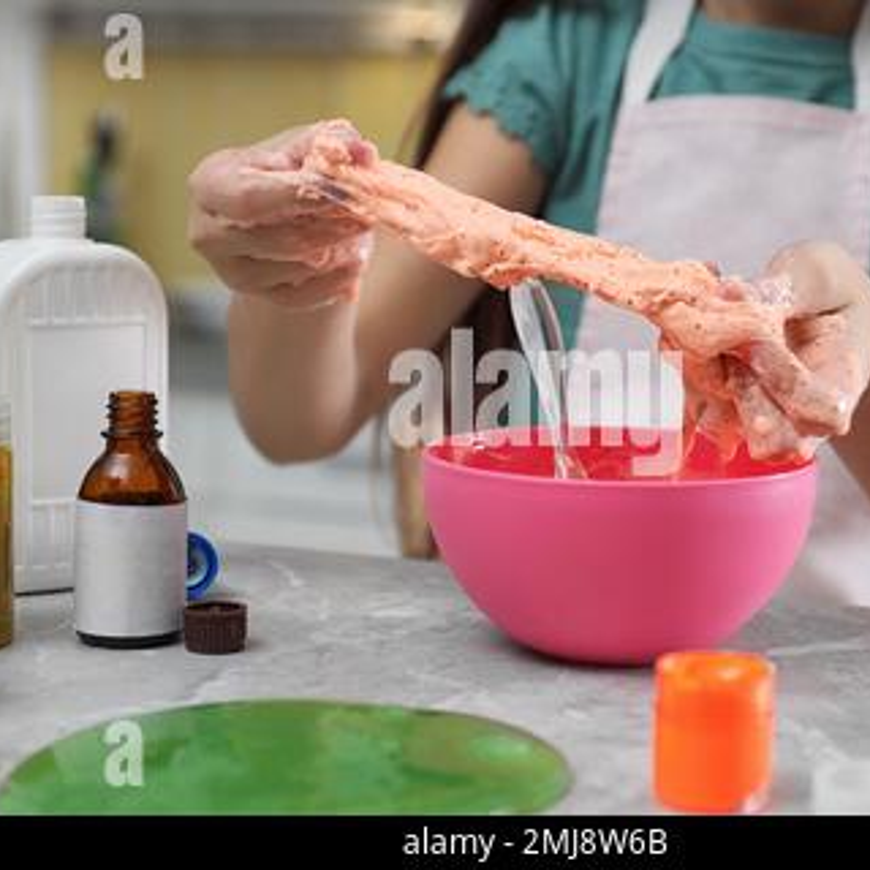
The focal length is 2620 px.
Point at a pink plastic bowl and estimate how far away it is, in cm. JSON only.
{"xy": [613, 545], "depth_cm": 114.5}
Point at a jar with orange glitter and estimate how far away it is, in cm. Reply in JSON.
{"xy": [713, 732], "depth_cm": 100.7}
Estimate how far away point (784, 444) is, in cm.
113.0
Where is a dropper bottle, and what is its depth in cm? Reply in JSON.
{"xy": [131, 534], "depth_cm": 119.6}
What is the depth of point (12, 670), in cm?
117.2
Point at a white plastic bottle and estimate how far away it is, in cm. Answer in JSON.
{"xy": [53, 365], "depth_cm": 129.4}
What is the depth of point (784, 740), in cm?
108.8
